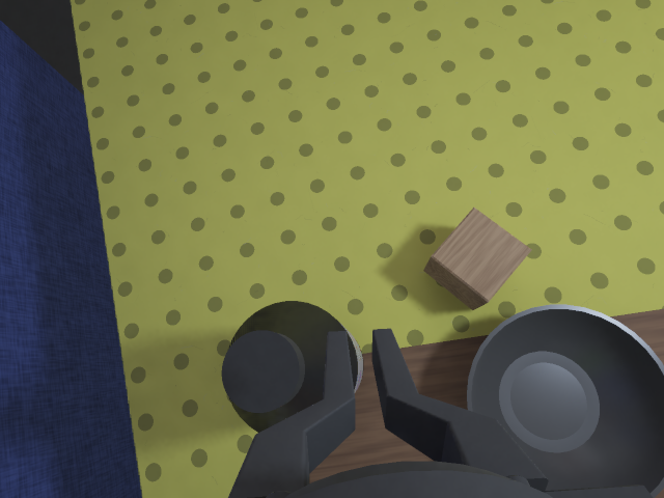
Measured from the camera, the block at (476, 259) is twenty-nine centimetres away.
The distance separating the spot at pixel (236, 245) and the block at (476, 259) is roughly twenty centimetres.
The bottle at (280, 364) and the bowl at (575, 396) sit about twenty-five centimetres from each other.
The camera sees the bowl at (575, 396) at a depth of thirty centimetres.
The spot at pixel (216, 30) is farther from the camera than the bottle at (280, 364) by twenty-seven centimetres.
The estimated depth of the spot at pixel (501, 362) from the camera is thirty centimetres.
The actual distance between the spot at pixel (116, 493) and the spot at pixel (501, 362) is close to sixty centimetres.
Straight-line distance, the spot at pixel (232, 460) to the spot at pixel (559, 349): twenty-six centimetres.
